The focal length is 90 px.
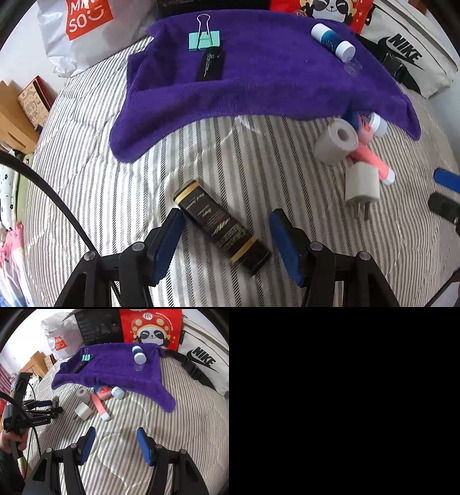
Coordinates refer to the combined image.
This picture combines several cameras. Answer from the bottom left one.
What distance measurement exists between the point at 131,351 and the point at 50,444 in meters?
0.399

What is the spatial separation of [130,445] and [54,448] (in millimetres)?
182

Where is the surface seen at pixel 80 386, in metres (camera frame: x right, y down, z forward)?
(-0.109, -0.061, 0.244)

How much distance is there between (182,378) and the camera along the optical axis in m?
0.202

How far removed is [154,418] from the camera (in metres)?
0.163

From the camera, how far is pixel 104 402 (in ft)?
0.657

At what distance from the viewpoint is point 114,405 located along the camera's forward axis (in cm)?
19.3

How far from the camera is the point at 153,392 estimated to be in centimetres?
16.8

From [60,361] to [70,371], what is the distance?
234 mm

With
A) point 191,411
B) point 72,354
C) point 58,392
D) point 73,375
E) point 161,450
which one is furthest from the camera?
point 72,354

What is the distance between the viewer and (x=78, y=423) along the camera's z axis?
0.184 m

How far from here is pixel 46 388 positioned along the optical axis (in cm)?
29.1

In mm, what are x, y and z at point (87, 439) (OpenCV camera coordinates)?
(-31, 35, 86)

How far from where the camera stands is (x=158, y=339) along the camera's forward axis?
237mm

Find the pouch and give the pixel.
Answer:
[203,357]

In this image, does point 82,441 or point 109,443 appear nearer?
point 82,441

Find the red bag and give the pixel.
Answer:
(150, 327)

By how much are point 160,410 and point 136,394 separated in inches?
2.57

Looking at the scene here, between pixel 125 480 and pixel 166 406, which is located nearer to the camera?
pixel 125 480
